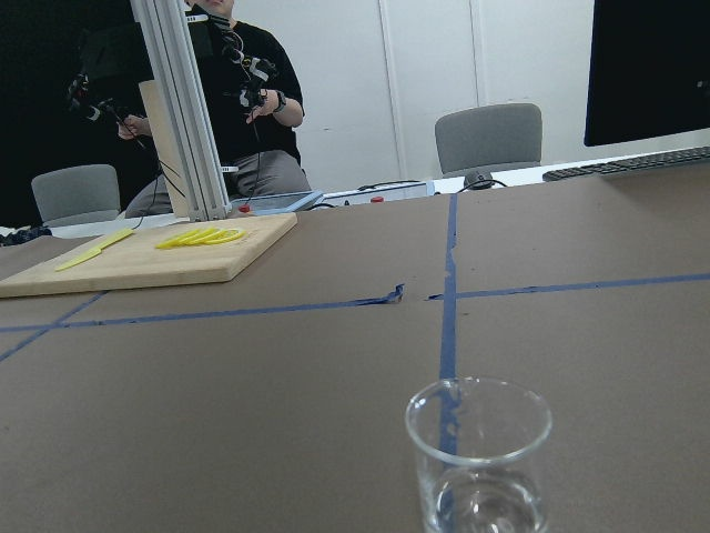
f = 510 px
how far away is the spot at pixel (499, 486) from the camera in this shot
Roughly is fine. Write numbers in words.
two hundred sixteen millimetres
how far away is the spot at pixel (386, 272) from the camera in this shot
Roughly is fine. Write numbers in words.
five hundred eleven millimetres
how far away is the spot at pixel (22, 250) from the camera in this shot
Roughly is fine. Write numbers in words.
nine hundred four millimetres
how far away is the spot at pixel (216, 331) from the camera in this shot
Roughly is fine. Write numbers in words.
four hundred thirty-nine millimetres
